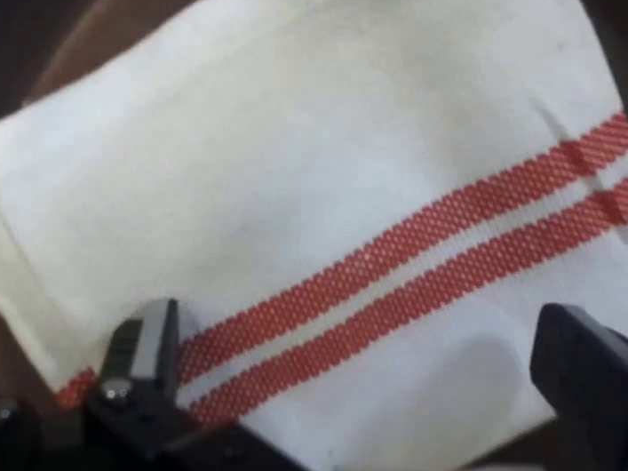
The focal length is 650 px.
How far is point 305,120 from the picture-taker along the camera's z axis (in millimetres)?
155

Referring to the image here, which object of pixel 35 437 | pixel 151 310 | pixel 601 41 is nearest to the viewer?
pixel 35 437

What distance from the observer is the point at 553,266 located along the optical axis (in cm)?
16.8

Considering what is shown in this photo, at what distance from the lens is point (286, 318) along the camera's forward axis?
6.32 inches

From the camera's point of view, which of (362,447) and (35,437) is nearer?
(35,437)

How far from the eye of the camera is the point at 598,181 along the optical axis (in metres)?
0.162

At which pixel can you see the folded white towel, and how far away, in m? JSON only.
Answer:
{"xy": [300, 163], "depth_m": 0.155}

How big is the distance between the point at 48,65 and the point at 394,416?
0.423 feet

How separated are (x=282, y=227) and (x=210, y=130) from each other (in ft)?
0.094

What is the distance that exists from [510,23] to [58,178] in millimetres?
111

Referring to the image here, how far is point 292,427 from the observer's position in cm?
16.5

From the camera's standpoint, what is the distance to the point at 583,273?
168 mm

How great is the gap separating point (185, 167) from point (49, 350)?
0.057 meters

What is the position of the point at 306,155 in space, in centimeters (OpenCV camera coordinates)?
(-0.2, -1.9, 15.6)

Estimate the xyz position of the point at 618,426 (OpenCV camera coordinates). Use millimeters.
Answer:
(56, 35, 127)

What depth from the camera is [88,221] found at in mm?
150

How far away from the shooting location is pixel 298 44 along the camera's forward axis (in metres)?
0.154

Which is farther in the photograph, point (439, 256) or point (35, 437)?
point (439, 256)
